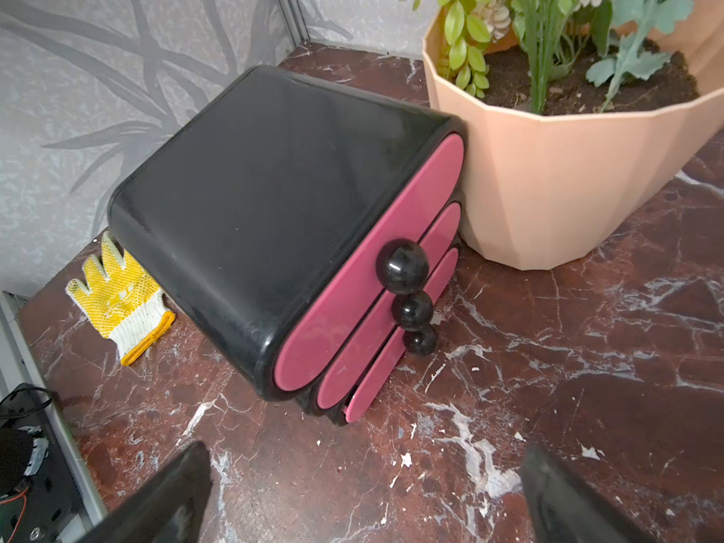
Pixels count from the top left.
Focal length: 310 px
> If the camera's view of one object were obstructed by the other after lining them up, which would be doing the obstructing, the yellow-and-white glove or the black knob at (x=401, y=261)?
The black knob.
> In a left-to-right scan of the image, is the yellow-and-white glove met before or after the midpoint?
Before.
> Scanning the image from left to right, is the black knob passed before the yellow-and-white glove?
No.
